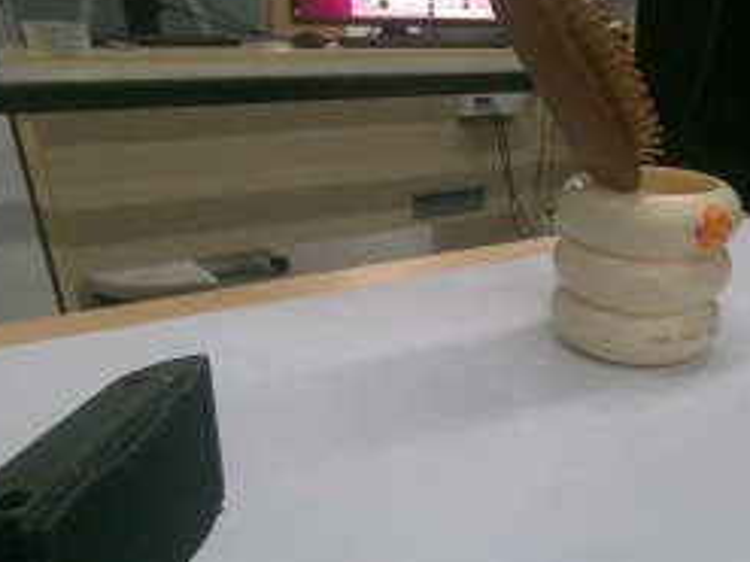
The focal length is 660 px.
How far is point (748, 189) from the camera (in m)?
1.61
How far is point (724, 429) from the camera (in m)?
0.33
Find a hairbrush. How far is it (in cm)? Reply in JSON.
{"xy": [566, 41], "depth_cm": 30.2}
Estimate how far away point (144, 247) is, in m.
1.40
